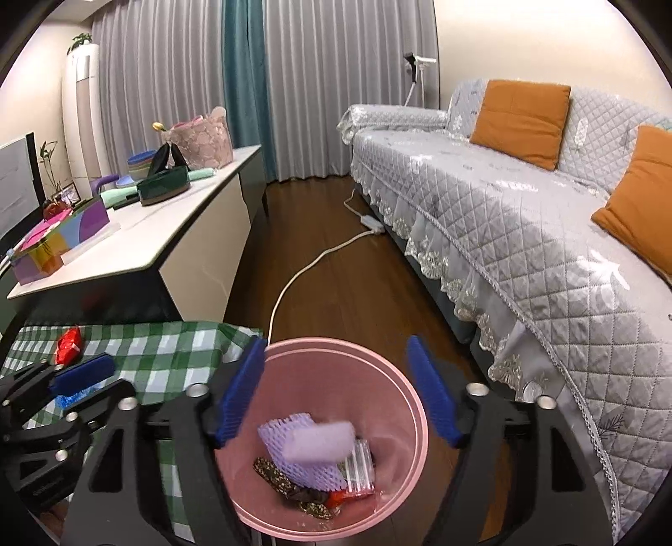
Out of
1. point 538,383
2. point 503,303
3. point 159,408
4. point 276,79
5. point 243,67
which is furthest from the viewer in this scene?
point 276,79

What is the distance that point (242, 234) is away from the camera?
0.766 m

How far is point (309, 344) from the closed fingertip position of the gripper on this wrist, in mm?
211

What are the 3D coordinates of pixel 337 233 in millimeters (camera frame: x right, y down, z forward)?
(10, -197, 1191)

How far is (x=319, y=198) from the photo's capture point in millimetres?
1629

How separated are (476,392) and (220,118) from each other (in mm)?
932

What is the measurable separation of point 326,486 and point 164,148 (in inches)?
33.81

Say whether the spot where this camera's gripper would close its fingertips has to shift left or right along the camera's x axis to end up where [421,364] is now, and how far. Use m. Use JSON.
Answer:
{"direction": "right", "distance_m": 0.034}

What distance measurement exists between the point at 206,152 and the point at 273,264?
1.645 feet

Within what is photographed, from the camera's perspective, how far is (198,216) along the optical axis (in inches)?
16.61

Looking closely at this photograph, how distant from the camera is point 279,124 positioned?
5.722ft

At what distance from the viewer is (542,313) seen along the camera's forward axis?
284 mm

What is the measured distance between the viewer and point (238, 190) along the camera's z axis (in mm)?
738

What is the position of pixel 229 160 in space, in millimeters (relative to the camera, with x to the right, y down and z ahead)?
(-365, -395, 766)

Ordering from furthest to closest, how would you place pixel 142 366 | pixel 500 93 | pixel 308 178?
pixel 308 178 → pixel 500 93 → pixel 142 366

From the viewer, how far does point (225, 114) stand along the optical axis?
28.23 inches

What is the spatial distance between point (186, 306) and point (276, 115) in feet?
6.155

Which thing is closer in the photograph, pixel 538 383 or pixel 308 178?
pixel 538 383

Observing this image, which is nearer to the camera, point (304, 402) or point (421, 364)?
point (421, 364)

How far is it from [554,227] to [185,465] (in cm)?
44.7

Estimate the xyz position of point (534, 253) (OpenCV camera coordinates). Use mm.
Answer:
(293, -33, 298)

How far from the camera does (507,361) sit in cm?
35.9

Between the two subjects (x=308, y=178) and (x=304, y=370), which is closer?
(x=304, y=370)

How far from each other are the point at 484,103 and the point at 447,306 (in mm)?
1071

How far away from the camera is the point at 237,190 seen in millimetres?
717

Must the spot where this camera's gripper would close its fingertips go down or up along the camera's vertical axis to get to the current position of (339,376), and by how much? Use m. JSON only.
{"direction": "down", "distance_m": 0.104}

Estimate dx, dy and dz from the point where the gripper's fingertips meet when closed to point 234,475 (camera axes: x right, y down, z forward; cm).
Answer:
(-11.9, 19.7, 8.8)
